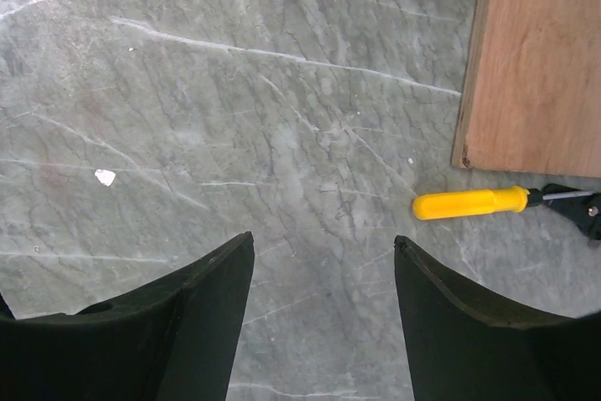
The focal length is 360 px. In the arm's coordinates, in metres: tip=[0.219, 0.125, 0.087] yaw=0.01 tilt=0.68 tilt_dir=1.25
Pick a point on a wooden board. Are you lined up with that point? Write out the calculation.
Wooden board: pixel (571, 110)
Spot straight below the gripper: (293, 199)
Offset right in the image ≈ 0.194 m
Offset up in the image ≈ 0.055 m
Image right, in the arm's axes = (cos(yaw), sin(yaw)) = (cos(0.01), sin(0.01)) = (1.000, 0.010)
Image up, in the arm's axes = (-sin(yaw), cos(yaw)) = (-0.010, 1.000)
Move = offset right × image right + offset up × image up = 0.194 × (1.000, 0.010) + 0.055 × (-0.010, 1.000) = (0.193, 0.057) m
New position = tip + move = (0.219, 0.125) + (0.193, 0.057) = (0.412, 0.182) m
Length of the move = √(0.193² + 0.057²) = 0.201 m
Lined up (within 0.02 m)? 0.201 ≥ 0.02, so no
